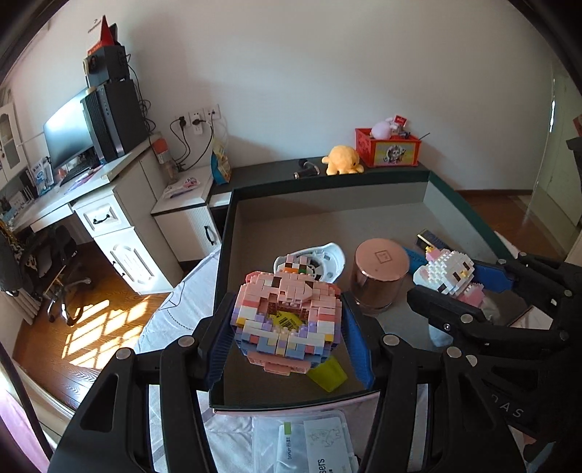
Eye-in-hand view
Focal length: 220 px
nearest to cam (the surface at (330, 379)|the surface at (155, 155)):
the surface at (330, 379)
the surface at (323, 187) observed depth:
27.0 cm
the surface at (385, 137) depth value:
99.5 cm
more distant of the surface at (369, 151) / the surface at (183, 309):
the surface at (369, 151)
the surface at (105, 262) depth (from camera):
131.9 cm
